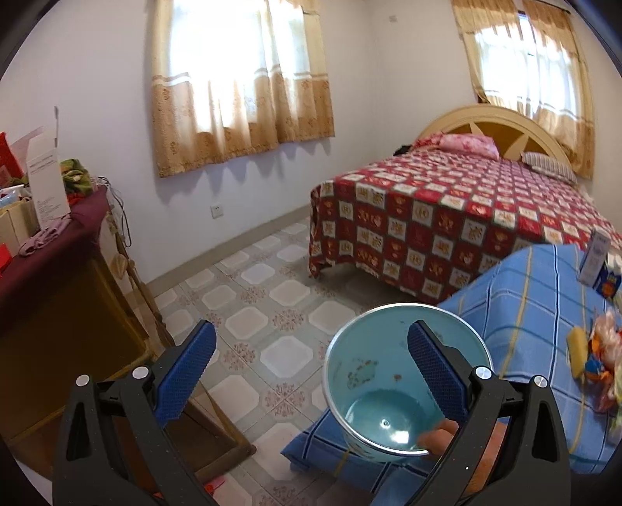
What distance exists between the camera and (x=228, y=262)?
64.20 inches

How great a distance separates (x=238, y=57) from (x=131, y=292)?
1.582m

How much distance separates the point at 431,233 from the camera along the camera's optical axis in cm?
78.3

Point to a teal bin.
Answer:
(404,382)

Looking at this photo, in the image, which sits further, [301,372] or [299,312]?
[299,312]

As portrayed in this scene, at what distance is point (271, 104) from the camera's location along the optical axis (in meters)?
1.420

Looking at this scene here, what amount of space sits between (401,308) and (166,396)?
32.8cm

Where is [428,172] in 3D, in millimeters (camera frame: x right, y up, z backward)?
(592, 421, -1054)

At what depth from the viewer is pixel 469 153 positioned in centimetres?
161.4

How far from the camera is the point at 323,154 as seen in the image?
2.101m

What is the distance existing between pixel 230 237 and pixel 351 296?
0.994m

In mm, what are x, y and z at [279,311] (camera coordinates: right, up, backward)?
(-161, -281, -1188)

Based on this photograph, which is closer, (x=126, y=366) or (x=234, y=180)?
(x=126, y=366)

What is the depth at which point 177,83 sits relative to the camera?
0.949m

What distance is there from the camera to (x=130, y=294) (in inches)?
14.66

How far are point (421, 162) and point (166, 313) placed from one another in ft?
5.812

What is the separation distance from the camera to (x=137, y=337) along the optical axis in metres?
0.274

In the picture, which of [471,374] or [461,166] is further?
[461,166]
